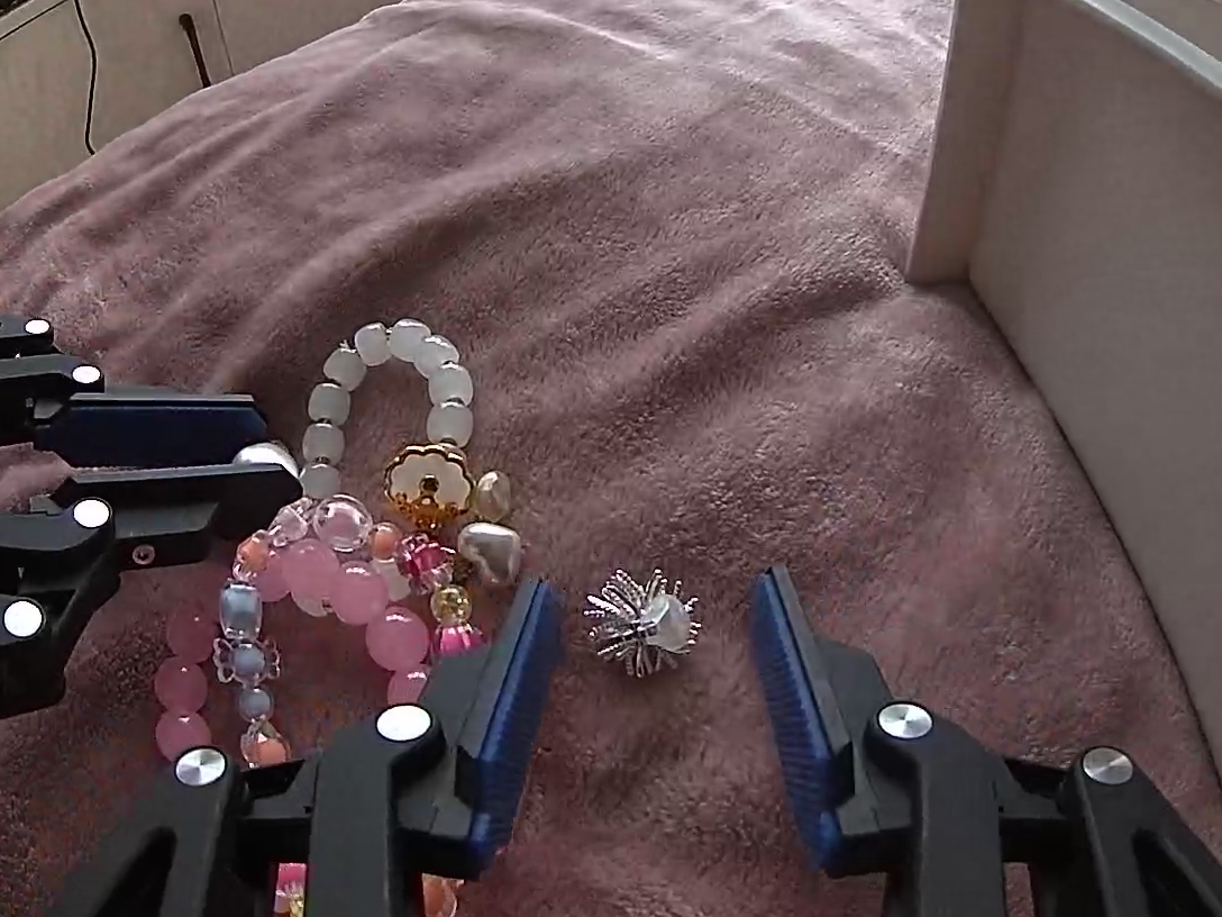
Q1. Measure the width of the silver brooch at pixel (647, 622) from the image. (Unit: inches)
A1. About 0.7 in.

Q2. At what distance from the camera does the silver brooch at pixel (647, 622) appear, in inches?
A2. Depth: 4.6 in.

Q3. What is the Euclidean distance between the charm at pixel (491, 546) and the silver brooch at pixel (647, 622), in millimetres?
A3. About 34 mm.

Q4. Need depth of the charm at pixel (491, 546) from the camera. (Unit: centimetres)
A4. Around 12.8 cm.

